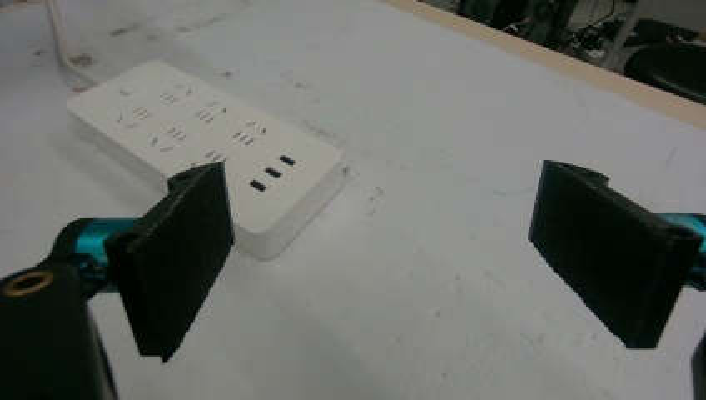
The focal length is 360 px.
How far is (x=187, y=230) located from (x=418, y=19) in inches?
17.80

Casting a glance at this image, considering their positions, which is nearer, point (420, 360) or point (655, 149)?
point (420, 360)

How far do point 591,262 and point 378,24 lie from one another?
424mm

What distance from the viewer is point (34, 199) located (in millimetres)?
258

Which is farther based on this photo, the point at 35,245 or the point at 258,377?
the point at 35,245

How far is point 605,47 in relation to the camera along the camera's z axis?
5.500ft

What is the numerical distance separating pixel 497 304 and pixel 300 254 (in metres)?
0.123

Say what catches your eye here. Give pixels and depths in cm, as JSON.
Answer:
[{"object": "strip", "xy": [205, 137], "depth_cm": 25.9}]

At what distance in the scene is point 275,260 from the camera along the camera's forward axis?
229 millimetres

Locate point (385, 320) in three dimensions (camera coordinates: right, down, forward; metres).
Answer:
(0.019, 0.069, 0.206)

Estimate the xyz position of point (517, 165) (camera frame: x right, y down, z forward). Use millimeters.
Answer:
(131, -27, 287)

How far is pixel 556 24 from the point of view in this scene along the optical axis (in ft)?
4.996

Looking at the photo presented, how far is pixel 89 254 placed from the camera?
72 mm

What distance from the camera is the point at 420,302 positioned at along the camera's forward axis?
0.698 ft

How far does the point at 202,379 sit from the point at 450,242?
165 mm

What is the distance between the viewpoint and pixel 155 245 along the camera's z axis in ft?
0.225

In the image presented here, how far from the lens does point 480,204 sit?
26.1cm

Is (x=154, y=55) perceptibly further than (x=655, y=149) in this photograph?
Yes
